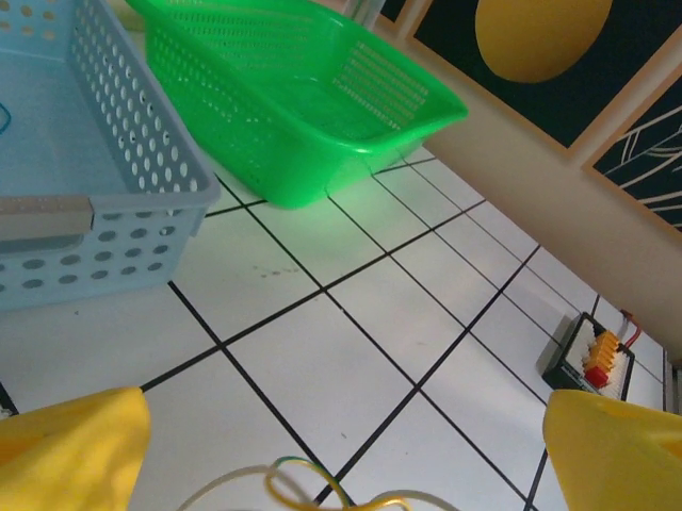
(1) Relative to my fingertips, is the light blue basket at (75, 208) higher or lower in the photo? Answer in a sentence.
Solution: The light blue basket at (75, 208) is higher in the photo.
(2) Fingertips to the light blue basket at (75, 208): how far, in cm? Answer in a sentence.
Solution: Measured from the fingertips, the light blue basket at (75, 208) is 14.2 cm away.
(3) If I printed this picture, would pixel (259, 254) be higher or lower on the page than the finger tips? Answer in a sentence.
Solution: In the picture, pixel (259, 254) appears higher than the finger tips.
